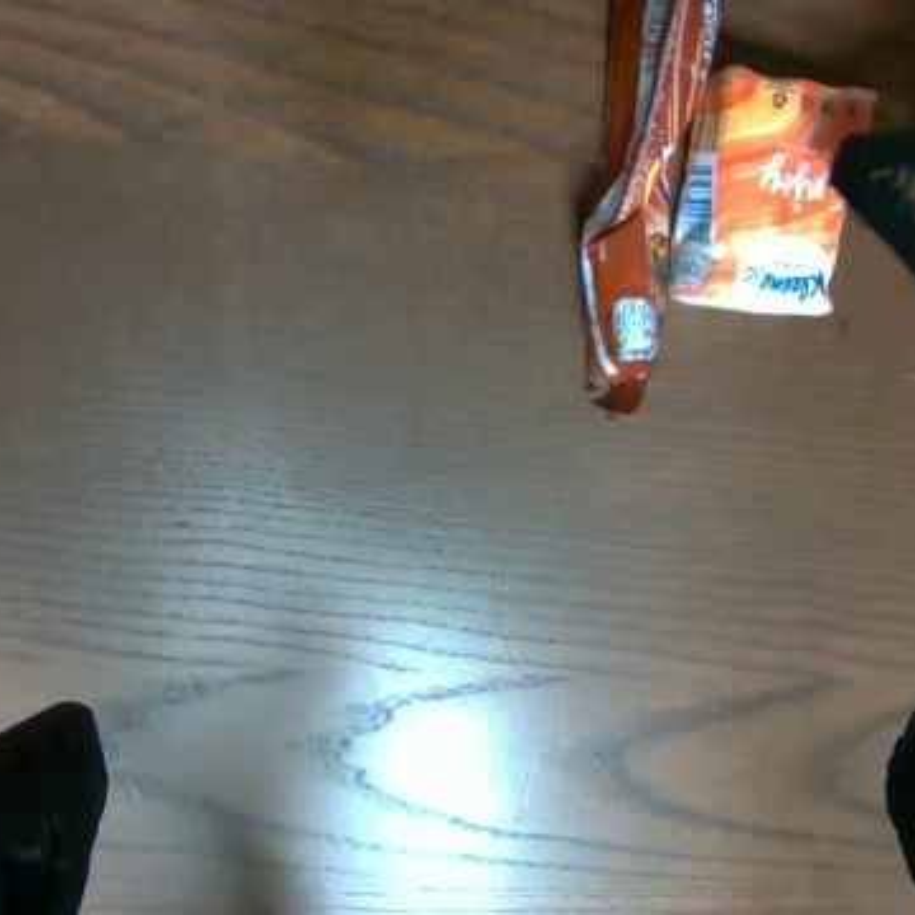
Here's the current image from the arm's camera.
gripper lateral delta to the packet seen at (761, 204): 3 inches right
claw tip to the long orange-brown snack wrapper seen at (631, 278) distance: 7 inches
the packet seen at (761, 204) depth (from camera): 10 inches
